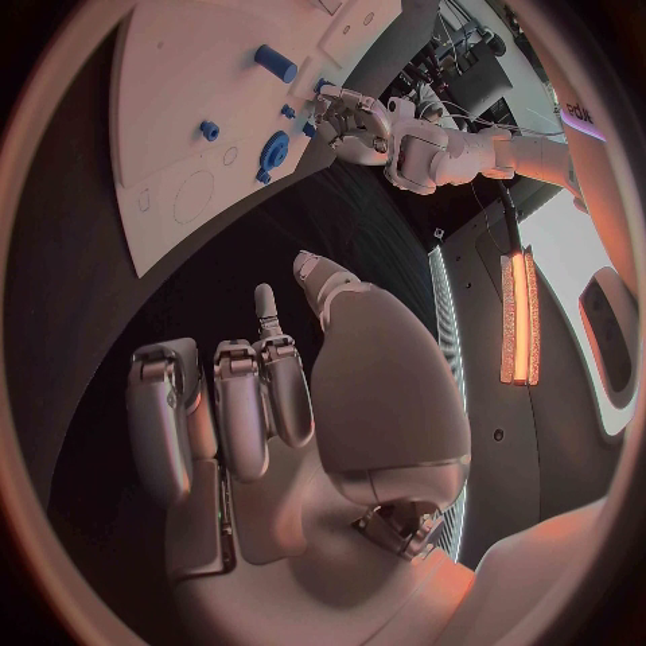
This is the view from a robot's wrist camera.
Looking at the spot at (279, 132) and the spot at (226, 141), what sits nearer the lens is the spot at (226, 141).
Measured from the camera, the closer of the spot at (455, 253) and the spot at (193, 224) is the spot at (193, 224).
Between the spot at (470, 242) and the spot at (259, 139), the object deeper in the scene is the spot at (470, 242).
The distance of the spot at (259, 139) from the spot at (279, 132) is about 0.046m.
